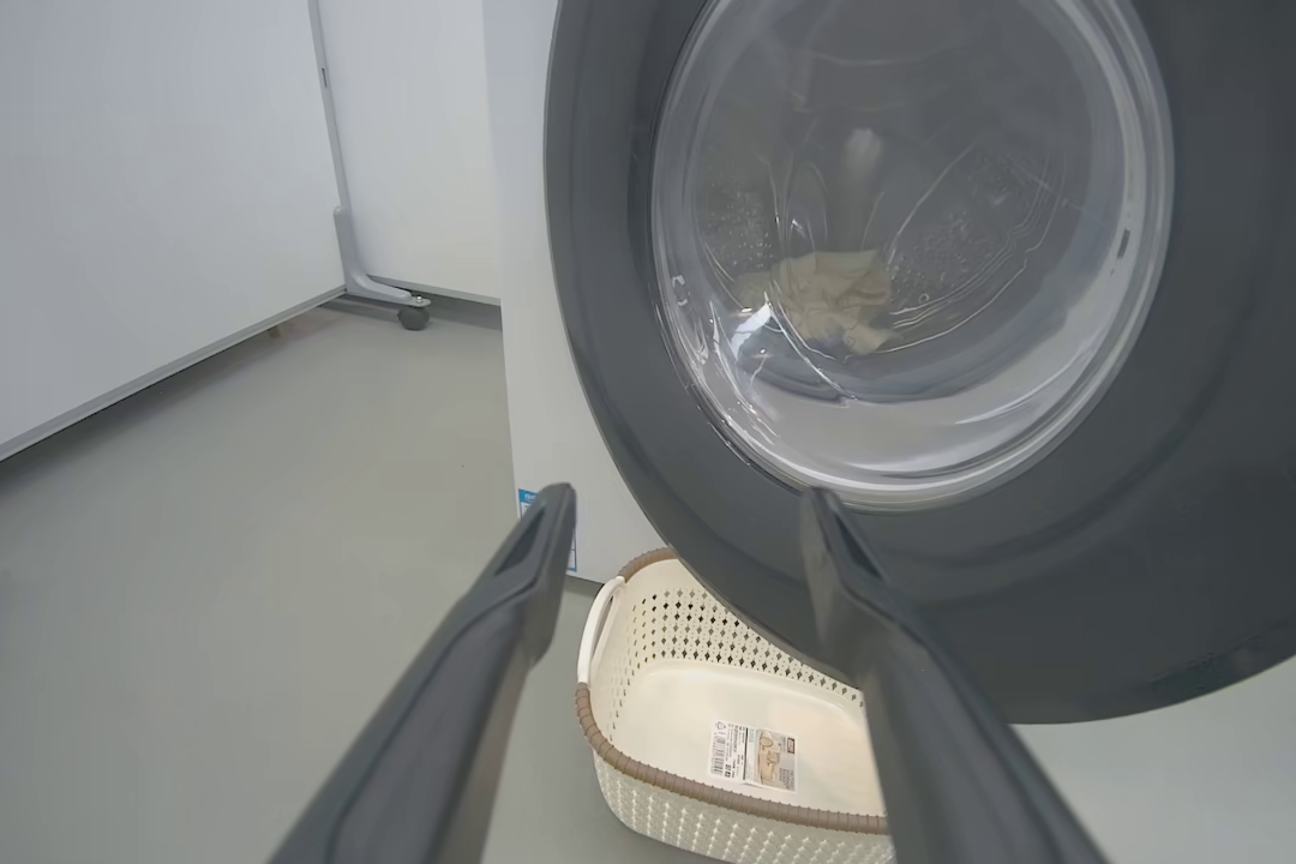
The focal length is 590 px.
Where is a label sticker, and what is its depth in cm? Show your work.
Position in the image: (753, 757)
Opposite edges: (711, 747), (796, 764)
Size in the image = √((796 − 711)² + (764 − 747)²) = 87 px
Real size ≈ 7.9 cm
Distance = focal length × real size ÷ size in the image = 590 × 7.9 ÷ 87 = 53.6 cm
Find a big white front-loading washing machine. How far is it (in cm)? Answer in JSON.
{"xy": [993, 268], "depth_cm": 42.3}
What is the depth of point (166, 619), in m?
0.624
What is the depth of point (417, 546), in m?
0.742
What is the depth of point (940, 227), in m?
0.425
